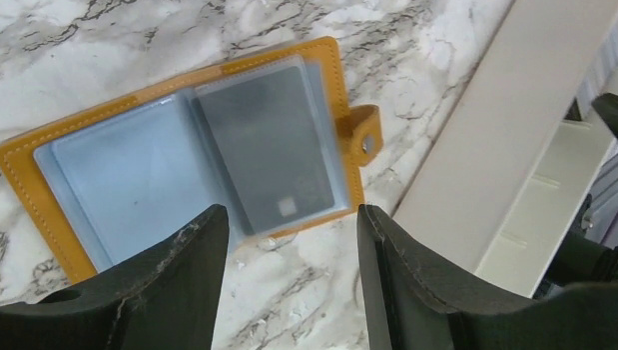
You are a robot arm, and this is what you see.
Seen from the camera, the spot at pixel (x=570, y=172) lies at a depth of 34 centimetres.
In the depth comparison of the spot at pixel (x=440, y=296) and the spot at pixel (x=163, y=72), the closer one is the spot at pixel (x=440, y=296).
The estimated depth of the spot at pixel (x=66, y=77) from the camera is 18 centimetres.
